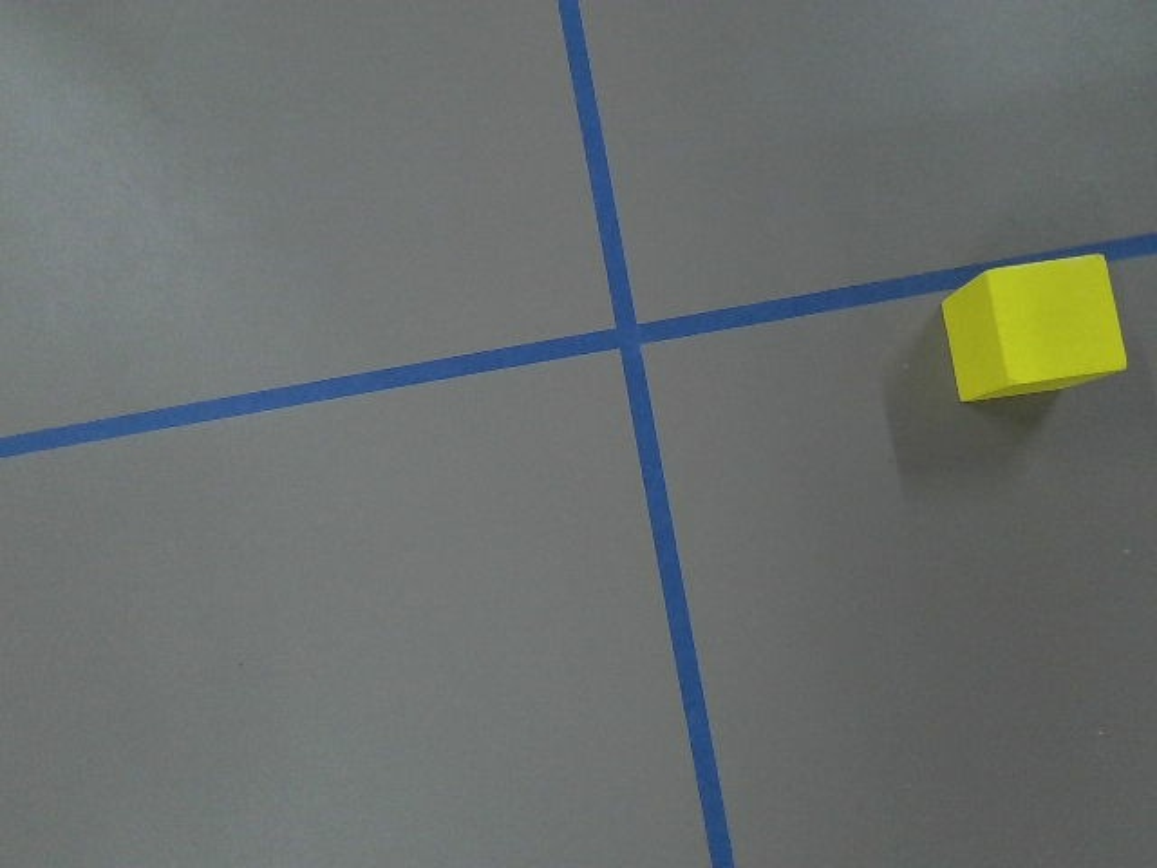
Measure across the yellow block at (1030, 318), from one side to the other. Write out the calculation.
True size ≈ 5.2 cm
Edges: (1020, 267), (1045, 389)
Size in pixels = √((1045 - 1020)² + (389 - 267)²) = 125 px
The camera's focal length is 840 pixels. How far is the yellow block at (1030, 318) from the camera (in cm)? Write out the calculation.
Distance = focal length · true size / size in pixels = 840 · 5.2 / 125 = 34.9 cm
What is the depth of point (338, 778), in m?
0.394
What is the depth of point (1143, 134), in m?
0.400
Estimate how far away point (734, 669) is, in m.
0.389
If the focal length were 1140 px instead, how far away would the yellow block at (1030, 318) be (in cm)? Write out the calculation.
Distance = focal length · true size / size in pixels = 1140 · 5.2 / 125 = 47.4 cm
